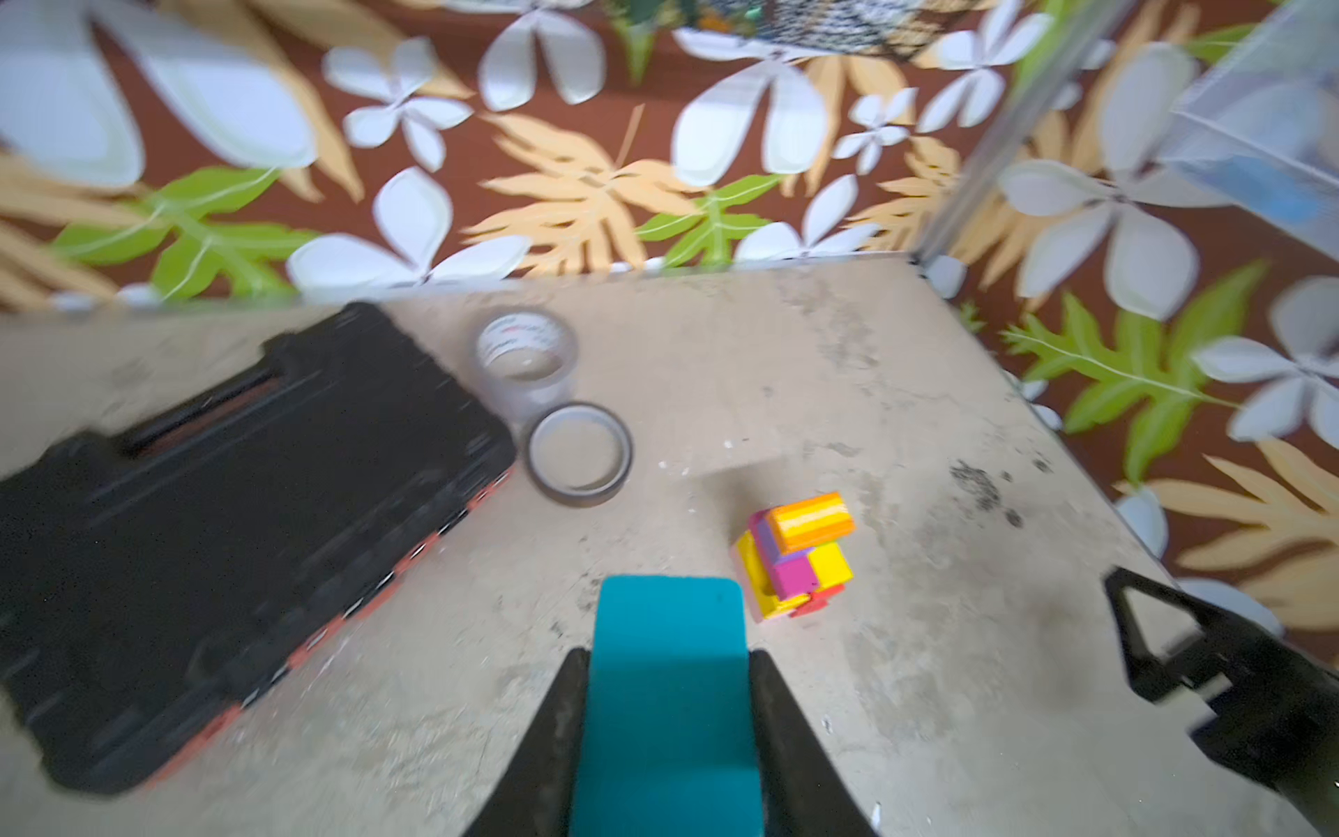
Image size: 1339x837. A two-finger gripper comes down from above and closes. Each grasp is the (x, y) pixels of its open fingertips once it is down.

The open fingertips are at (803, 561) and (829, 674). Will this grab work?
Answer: No

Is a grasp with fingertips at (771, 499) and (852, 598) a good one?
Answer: Yes

